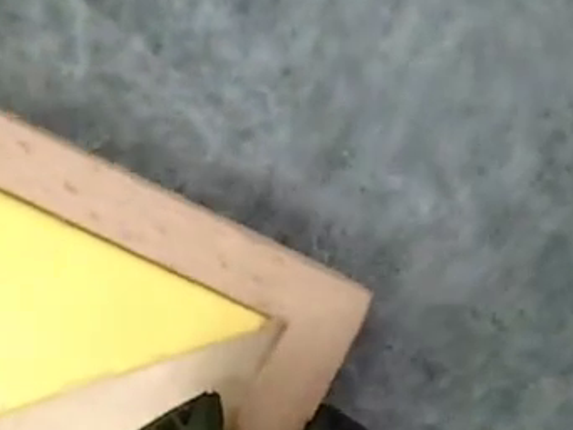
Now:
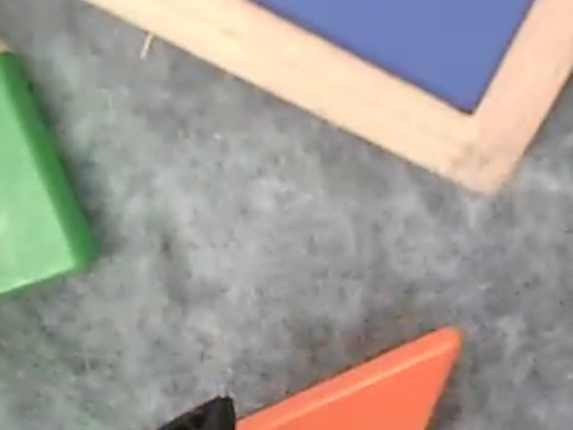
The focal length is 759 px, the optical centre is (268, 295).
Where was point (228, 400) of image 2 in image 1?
on the gripper
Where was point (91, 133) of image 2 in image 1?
out of view
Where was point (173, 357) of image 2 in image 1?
out of view
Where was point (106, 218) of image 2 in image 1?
out of view
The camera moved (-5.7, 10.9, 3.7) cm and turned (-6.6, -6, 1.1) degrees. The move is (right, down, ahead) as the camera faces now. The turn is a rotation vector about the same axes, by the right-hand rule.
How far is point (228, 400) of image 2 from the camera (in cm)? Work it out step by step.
In image 1: it moves with the camera, so can't triangulate
Depth ~ 12.1 cm
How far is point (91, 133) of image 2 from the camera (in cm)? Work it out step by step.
In image 1: out of view, so can't triangulate
Depth ~ 12.9 cm
